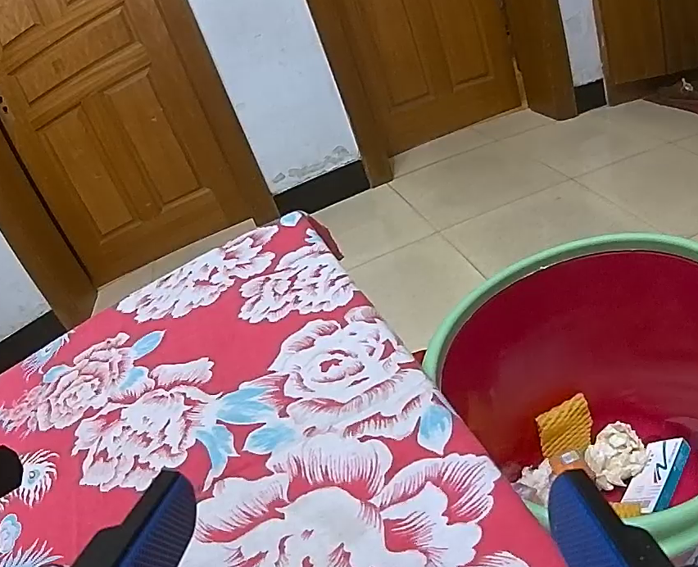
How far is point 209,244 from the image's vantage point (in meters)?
1.955

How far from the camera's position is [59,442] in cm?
34.9

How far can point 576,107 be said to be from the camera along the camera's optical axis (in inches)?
76.96

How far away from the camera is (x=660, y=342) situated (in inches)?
14.41

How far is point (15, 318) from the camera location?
174.2cm

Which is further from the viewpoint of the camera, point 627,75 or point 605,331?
point 627,75

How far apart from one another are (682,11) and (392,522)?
2.605 meters

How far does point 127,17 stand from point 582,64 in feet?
6.004

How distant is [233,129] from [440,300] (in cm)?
95.6

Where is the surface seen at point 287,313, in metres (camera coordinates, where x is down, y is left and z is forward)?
(0.022, 0.047, 0.382)

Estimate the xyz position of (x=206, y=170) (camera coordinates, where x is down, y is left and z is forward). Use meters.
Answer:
(-0.455, 0.559, 1.903)

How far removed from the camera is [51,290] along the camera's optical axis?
1741mm

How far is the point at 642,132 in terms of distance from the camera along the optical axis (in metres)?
1.678

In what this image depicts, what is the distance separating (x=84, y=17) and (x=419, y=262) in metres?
1.525

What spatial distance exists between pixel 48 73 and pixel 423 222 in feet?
5.037

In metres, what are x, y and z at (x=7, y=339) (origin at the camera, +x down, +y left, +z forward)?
(0.193, 1.444, 1.762)

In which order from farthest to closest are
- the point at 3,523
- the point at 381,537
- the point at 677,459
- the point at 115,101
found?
the point at 115,101 → the point at 677,459 → the point at 3,523 → the point at 381,537

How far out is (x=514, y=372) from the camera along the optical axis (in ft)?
1.355

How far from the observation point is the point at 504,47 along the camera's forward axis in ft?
6.715

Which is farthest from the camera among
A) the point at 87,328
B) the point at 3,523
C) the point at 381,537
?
the point at 87,328

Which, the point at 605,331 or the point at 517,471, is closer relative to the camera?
the point at 605,331

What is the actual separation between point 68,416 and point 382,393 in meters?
0.281

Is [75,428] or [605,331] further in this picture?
[605,331]
